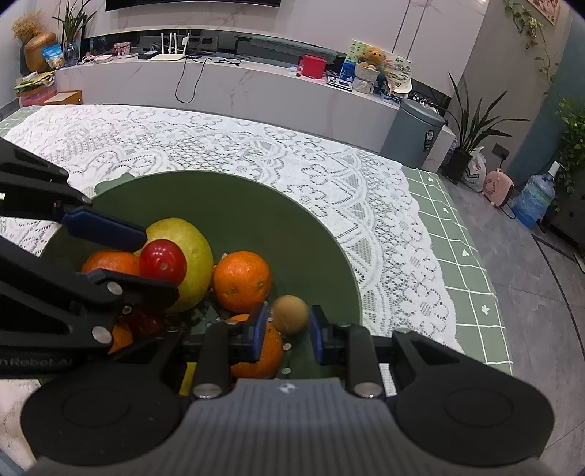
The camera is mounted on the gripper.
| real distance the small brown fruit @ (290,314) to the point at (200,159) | 28.2 cm |
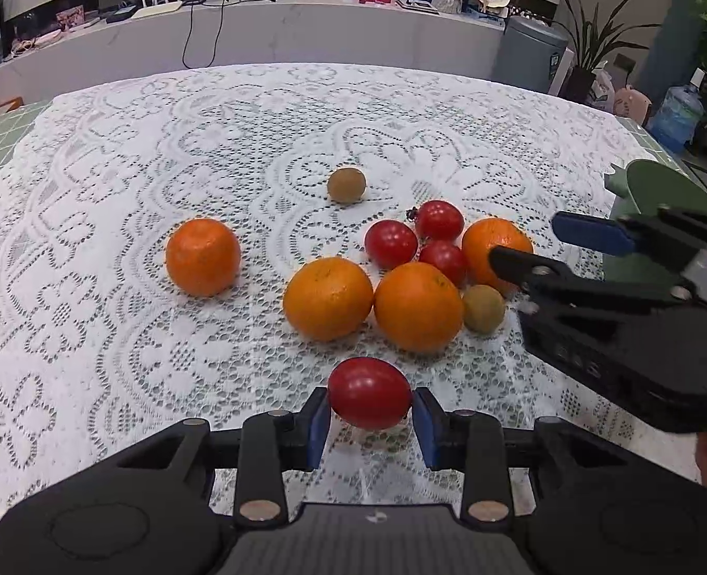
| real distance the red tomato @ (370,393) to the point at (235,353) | 9.2 cm |
